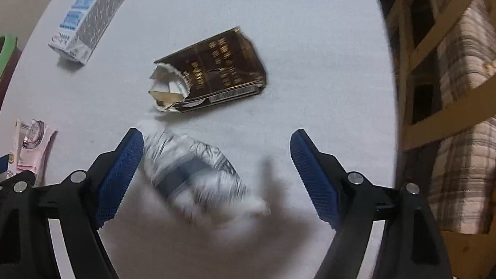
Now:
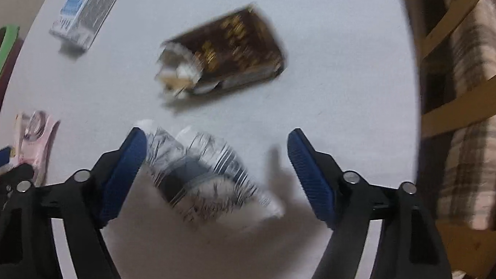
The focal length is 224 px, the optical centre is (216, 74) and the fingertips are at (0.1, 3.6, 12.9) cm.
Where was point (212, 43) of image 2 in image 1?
[200, 63]
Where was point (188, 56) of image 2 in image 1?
[178, 75]
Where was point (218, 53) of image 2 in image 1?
[205, 71]
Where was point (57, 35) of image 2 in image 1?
[56, 48]
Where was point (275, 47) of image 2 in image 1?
[259, 66]
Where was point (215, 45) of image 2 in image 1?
[202, 65]
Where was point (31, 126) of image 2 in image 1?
[30, 134]
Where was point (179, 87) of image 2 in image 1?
[169, 102]
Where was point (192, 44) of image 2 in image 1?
[181, 63]
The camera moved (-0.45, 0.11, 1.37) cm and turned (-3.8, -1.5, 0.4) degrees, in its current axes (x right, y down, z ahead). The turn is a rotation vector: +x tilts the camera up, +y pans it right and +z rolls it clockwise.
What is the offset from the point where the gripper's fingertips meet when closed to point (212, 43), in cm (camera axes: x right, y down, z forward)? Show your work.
Match in image 1: (200, 63)
Lens distortion: small
With the camera's turn undone = (200, 63) rotated by (3.8, 1.5, -0.4) degrees = (206, 48)
Shift in x = 206 - 212 = -6 px, too small to triangulate
Depth: about 15.5 cm
Right of the camera = (x - centre x) * depth / focal length = (212 - 216) * 15.5 / 224 = -0.3 cm
Down from the camera = (y - centre y) * depth / focal length = (43 - 74) * 15.5 / 224 = -2.1 cm
Offset = (right, down, depth) - fingertips = (-0.3, -2.1, 15.5) - (0.1, 3.6, 12.9) = (-0.4, -5.7, 2.6) cm
Between the fingers? no
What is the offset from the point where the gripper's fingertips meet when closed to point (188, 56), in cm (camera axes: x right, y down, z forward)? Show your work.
Match in image 1: (178, 75)
Lens distortion: small
With the camera's turn undone = (178, 75) rotated by (3.8, 1.5, -0.4) degrees = (184, 60)
Shift in x = 184 - 188 = -4 px, too small to triangulate
Depth: about 15.7 cm
Right of the camera = (x - centre x) * depth / focal length = (188 - 216) * 15.7 / 224 = -2.0 cm
Down from the camera = (y - centre y) * depth / focal length = (56 - 74) * 15.7 / 224 = -1.3 cm
Offset = (right, down, depth) - fingertips = (-2.0, -1.3, 15.7) - (0.1, 3.6, 12.9) = (-2.1, -4.9, 2.8) cm
Between the fingers? no
